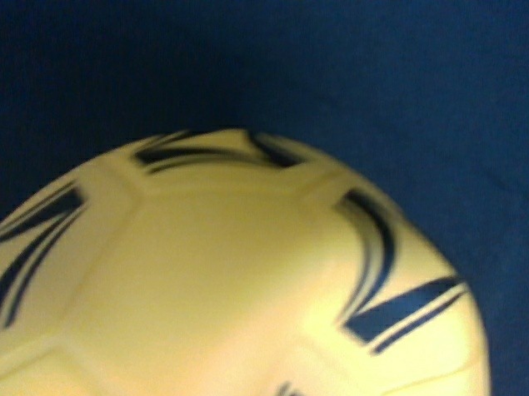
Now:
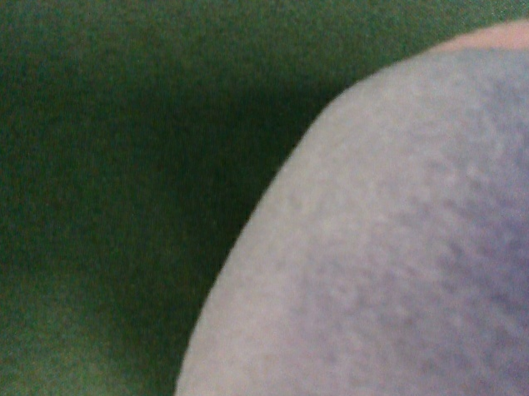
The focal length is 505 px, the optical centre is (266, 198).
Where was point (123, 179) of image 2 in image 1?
out of view
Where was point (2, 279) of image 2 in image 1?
out of view
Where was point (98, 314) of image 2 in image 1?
out of view
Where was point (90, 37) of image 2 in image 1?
out of view
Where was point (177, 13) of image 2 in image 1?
out of view
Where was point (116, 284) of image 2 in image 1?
out of view
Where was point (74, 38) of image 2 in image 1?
out of view
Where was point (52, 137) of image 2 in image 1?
out of view
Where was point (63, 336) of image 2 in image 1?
out of view
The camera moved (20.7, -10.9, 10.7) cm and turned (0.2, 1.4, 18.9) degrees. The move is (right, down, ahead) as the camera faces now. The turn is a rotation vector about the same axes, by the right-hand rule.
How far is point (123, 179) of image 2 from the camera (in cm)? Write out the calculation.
In image 1: out of view, so can't triangulate
Depth by eye ≈ 12.8 cm
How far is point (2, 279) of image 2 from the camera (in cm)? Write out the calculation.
In image 1: out of view, so can't triangulate
Depth by eye ≈ 12.8 cm
